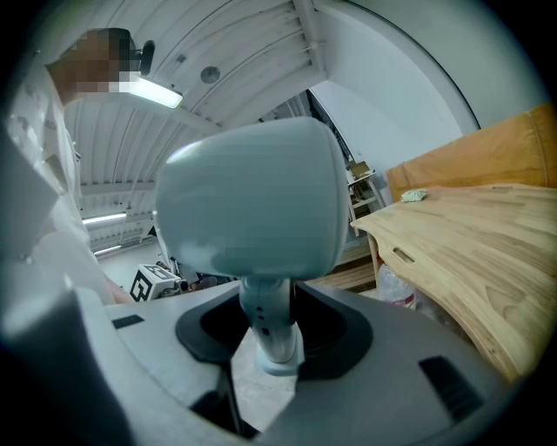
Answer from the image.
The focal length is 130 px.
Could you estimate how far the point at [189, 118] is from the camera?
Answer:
1.37 m
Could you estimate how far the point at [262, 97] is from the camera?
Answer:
1.65 m
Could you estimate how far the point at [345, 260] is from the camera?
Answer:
1.48 m
